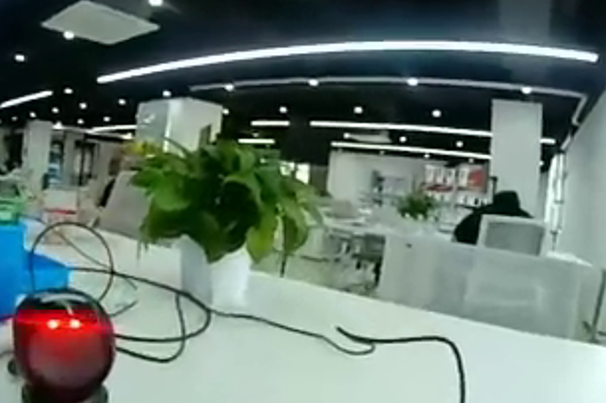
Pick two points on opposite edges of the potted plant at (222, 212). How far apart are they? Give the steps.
Actual size: about 26.7 cm
Opposite edges: (161, 149), (263, 255)
Size in pixels = sqrt((263 - 161)^2 + (255 - 149)^2) = 147 px
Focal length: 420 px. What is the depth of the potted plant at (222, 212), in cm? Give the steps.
Depth = focal length * actual size / size in pixels = 420 * 26.7 / 147 = 76.3 cm
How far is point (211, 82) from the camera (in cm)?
499.7
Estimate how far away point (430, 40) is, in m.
3.326
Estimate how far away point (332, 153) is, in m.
4.923
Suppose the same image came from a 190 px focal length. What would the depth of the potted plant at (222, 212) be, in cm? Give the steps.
Depth = focal length * actual size / size in pixels = 190 * 26.7 / 147 = 34.5 cm
